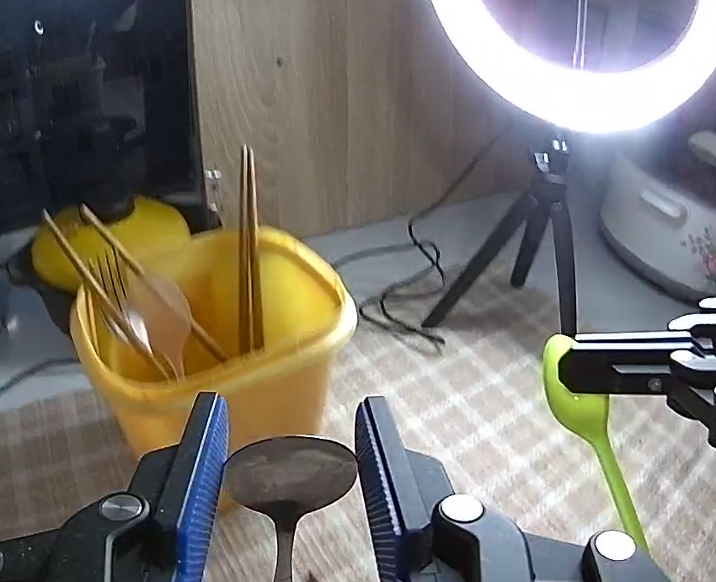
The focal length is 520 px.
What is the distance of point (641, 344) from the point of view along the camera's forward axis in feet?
0.557

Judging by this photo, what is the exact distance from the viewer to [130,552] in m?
0.068

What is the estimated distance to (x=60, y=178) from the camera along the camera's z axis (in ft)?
1.699

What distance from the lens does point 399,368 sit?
44.7 centimetres

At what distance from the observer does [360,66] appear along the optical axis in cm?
54.3

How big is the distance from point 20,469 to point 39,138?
367 mm

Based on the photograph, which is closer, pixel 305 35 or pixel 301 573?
pixel 301 573

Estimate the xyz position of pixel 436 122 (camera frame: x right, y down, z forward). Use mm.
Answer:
(106, -216, 643)

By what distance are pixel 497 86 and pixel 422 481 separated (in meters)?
0.337

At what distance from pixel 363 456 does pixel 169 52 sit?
1.800ft

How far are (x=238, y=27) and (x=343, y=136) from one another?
0.176m

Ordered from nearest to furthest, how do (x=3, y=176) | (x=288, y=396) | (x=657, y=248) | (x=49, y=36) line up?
(x=288, y=396) < (x=49, y=36) < (x=3, y=176) < (x=657, y=248)

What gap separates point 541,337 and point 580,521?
208 mm

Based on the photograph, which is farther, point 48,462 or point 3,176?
point 3,176

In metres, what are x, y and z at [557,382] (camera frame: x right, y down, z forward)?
(0.078, 0.035, 0.190)

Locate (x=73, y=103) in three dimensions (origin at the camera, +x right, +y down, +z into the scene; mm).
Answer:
(-307, -208, 481)

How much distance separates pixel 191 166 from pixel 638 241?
1.880ft

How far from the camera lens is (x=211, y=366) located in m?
0.323

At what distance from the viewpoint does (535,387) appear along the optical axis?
1.452 feet

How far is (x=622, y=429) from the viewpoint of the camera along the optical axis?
0.406 meters

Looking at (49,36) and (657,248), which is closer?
(49,36)

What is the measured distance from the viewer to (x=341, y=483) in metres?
0.124

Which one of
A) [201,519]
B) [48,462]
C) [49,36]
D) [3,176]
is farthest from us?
[3,176]
